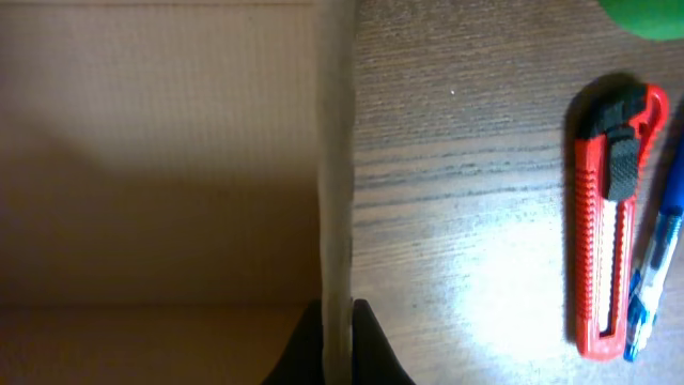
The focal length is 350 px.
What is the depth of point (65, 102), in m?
0.149
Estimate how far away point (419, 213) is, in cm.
16.8
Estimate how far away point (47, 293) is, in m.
0.175
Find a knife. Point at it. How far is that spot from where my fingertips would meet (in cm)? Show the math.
Where the fingertips would meet: pixel (340, 316), depth ≈ 9.5 cm
Knife: pixel (609, 226), depth ≈ 17.4 cm
Ahead = object depth − fingertip depth = 17.4 − 9.5 = 7.9 cm
Right of the fingertips ≈ 13.5 cm
Down from the fingertips ≈ -1.7 cm
Straight-line distance = √(ahead² + right² + down²) = √(7.9² + 13.5² + (-1.7)²) = 15.7 cm
